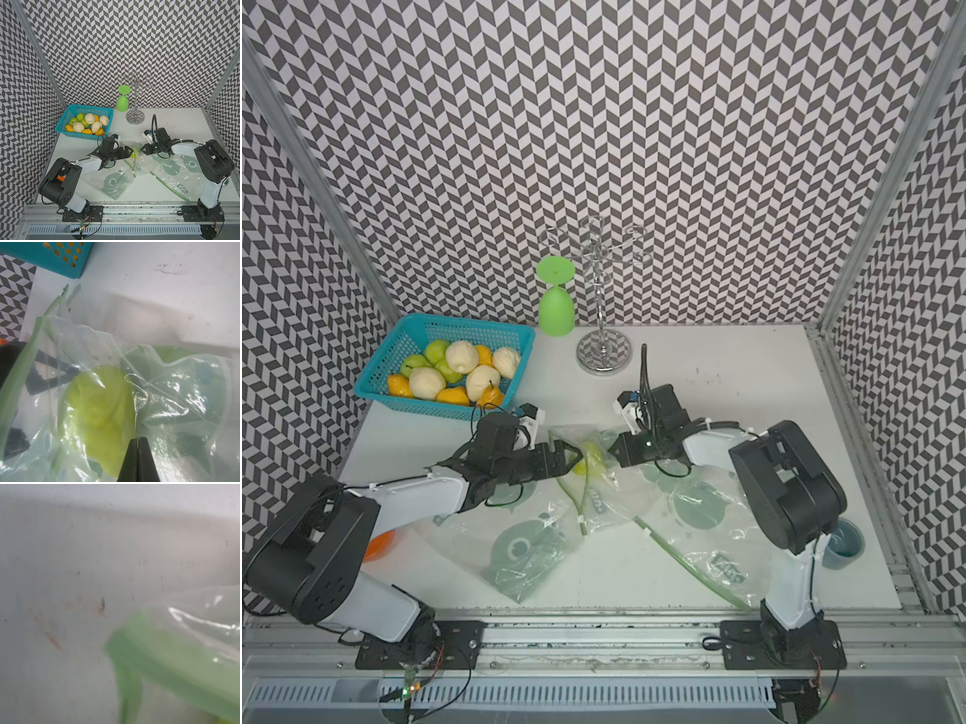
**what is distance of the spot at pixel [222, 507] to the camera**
Roughly 0.163 meters.

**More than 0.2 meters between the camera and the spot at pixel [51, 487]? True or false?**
False.

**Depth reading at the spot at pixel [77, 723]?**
Roughly 0.126 meters.

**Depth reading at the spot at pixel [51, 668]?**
Roughly 0.127 meters.

